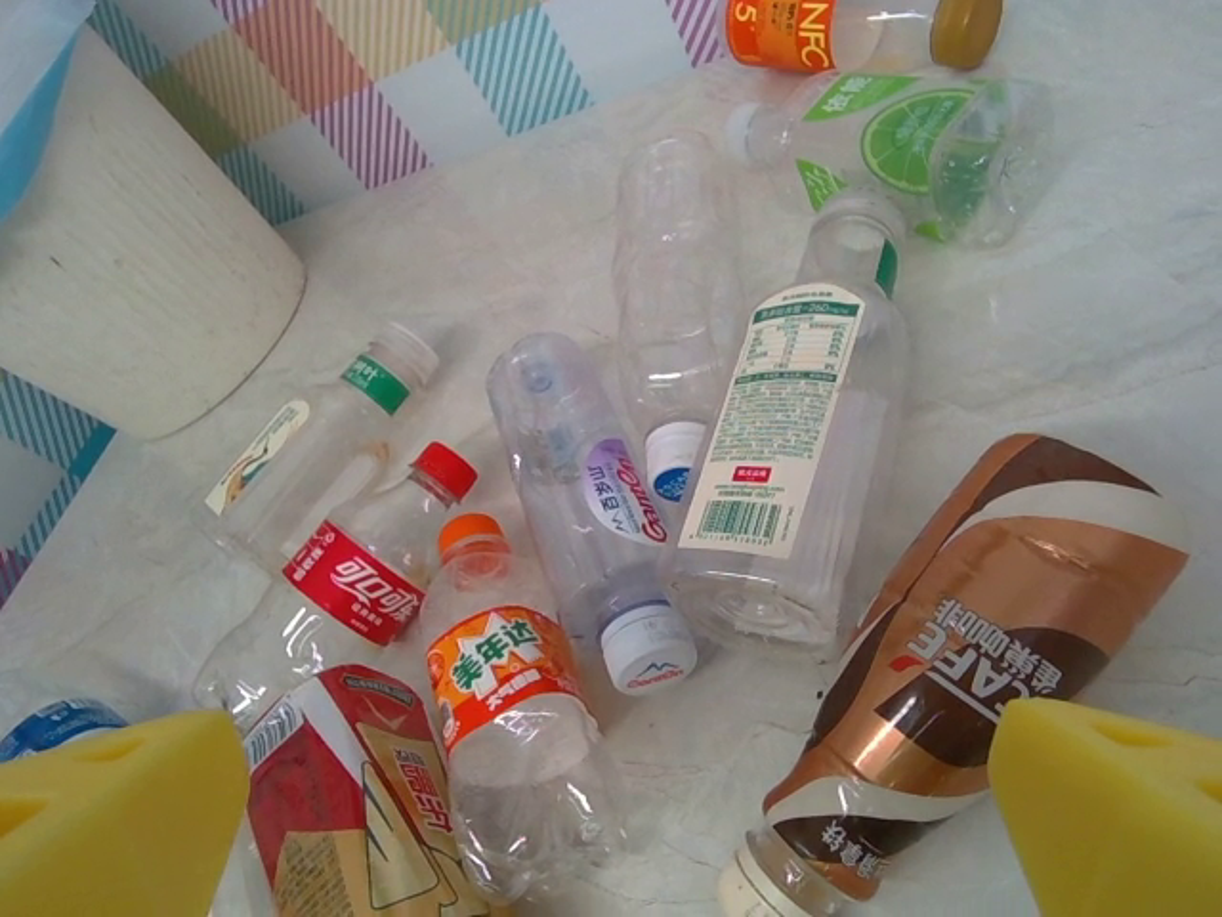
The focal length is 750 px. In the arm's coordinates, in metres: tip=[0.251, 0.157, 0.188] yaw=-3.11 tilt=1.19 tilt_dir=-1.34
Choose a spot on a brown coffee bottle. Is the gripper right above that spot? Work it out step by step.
Brown coffee bottle: at (974, 612)
Going straight down, the gripper lands: below the image
Error right in the image ≈ 0.049 m
Error up in the image ≈ 0.062 m
Image right, in the arm's axes = (cos(yaw), sin(yaw)) = (cos(-3.11), sin(-3.11)) = (-1.000, -0.032)
Image up, in the arm's axes = (-sin(yaw), cos(yaw)) = (0.032, -1.000)
Move = error right × image right + error up × image up = 0.049 × (-1.000, -0.032) + 0.062 × (0.032, -1.000) = (-0.047, -0.064) m
Goal = tip + move = (0.251, 0.157) + (-0.047, -0.064) = (0.204, 0.093) m
Length of the move = √((-0.047)² + (-0.064)²) = 0.079 m
Lined up (within 0.02 m)? 0.079 ≥ 0.02, so no
